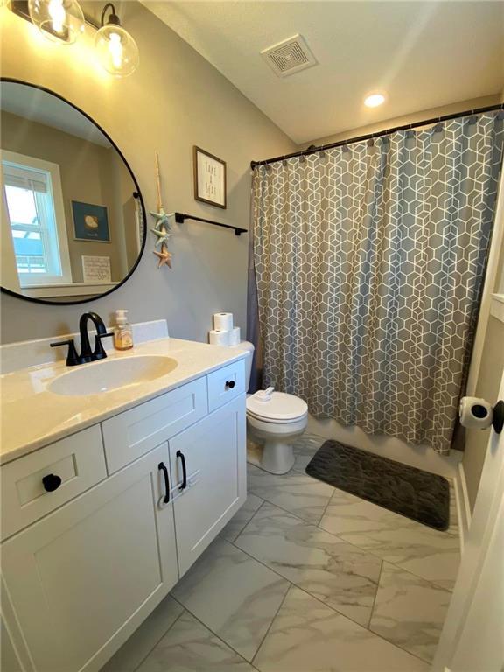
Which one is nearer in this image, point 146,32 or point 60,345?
point 60,345

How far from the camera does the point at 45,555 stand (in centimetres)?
62

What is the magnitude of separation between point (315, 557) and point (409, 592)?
371 mm

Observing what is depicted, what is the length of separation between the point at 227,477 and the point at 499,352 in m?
1.29

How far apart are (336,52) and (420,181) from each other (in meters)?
0.80

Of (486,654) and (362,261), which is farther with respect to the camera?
(362,261)

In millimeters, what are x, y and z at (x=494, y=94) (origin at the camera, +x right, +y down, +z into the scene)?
(1542, -1531, 1735)

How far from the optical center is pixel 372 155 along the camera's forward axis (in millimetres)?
1638

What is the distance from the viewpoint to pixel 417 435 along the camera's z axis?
1750 millimetres

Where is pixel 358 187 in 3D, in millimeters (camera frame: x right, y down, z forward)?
(667, -931, 1715)

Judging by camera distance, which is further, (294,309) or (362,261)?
(294,309)

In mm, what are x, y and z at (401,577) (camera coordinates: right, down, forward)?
(629, 1016, 1151)

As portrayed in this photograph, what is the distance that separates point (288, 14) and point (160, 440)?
6.12 feet

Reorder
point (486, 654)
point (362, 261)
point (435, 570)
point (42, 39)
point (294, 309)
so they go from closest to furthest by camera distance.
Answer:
point (486, 654) → point (42, 39) → point (435, 570) → point (362, 261) → point (294, 309)

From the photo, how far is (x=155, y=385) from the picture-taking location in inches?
33.4

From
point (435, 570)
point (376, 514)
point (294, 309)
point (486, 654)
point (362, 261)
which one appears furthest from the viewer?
point (294, 309)

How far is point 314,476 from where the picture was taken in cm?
172

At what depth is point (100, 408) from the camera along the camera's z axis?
70cm

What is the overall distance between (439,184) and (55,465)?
2049 mm

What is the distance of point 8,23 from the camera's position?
2.84 feet

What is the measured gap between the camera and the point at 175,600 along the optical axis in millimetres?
1070

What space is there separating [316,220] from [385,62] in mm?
848

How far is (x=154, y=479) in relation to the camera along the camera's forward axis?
2.81ft
